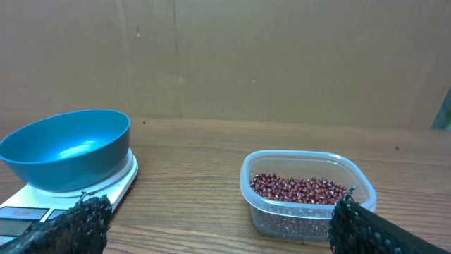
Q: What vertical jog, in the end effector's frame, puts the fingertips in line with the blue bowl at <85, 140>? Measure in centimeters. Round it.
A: It's 12 cm down.
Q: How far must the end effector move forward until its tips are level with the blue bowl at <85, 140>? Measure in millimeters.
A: 291 mm.
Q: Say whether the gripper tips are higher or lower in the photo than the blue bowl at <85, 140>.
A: The gripper tips are lower in the photo.
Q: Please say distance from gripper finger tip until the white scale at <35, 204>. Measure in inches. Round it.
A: About 14 in.
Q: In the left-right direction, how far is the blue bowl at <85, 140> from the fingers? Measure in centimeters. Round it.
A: 25 cm left, more or less.
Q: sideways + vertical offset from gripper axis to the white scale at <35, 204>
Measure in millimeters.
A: Shift 261 mm left and 158 mm down.
